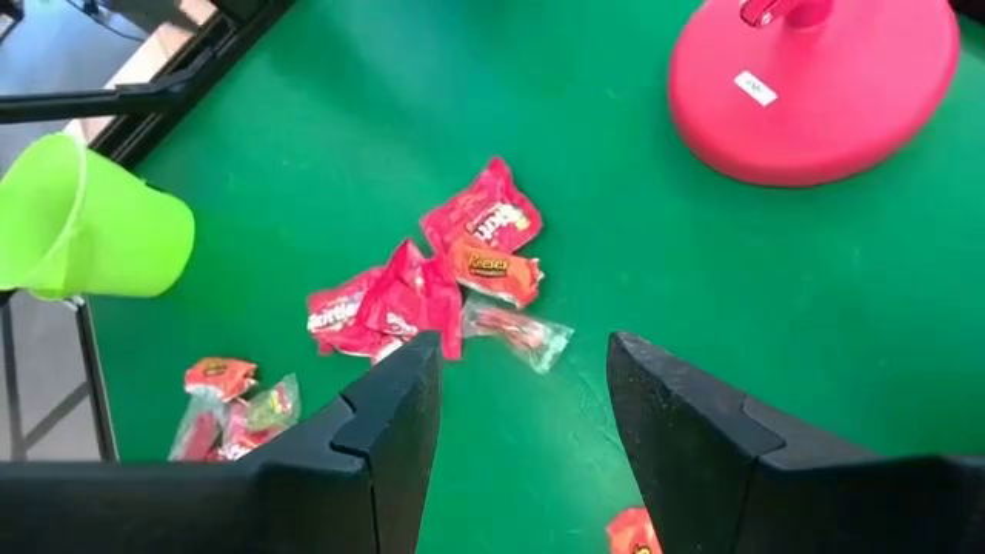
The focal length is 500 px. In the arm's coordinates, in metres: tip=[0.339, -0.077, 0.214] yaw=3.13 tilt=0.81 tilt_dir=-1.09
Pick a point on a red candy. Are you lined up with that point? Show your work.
Red candy: at (490, 213)
Going straight down, the gripper lands at: (671, 417)
Offset right in the picture ≈ -0.108 m
Offset up in the picture ≈ 0.144 m
Picture right, in the arm's axes = (cos(yaw), sin(yaw)) = (cos(3.13), sin(3.13)) = (-1.000, 0.012)
Picture up, in the arm's axes = (-sin(yaw), cos(yaw)) = (-0.012, -1.000)
Move = offset right × picture right + offset up × picture up = -0.108 × (-1.000, 0.012) + 0.144 × (-0.012, -1.000) = (0.106, -0.145) m
New position = tip + move = (0.339, -0.077) + (0.106, -0.145) = (0.445, -0.222) m
Distance to move = √(0.106² + (-0.145)²) = 0.180 m
Lined up (within 0.02 m)? 0.180 ≥ 0.02, so no
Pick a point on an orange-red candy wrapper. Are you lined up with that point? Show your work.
Orange-red candy wrapper: at (497, 274)
Going straight down, the gripper lands at: (671, 417)
Offset right in the picture ≈ -0.098 m
Offset up in the picture ≈ 0.094 m
Picture right, in the arm's axes = (cos(yaw), sin(yaw)) = (cos(3.13), sin(3.13)) = (-1.000, 0.012)
Picture up, in the arm's axes = (-sin(yaw), cos(yaw)) = (-0.012, -1.000)
Move = offset right × picture right + offset up × picture up = -0.098 × (-1.000, 0.012) + 0.094 × (-0.012, -1.000) = (0.097, -0.095) m
New position = tip + move = (0.339, -0.077) + (0.097, -0.095) = (0.436, -0.172) m
Distance to move = √(0.097² + (-0.095)²) = 0.136 m
Lined up (within 0.02 m)? 0.136 ≥ 0.02, so no
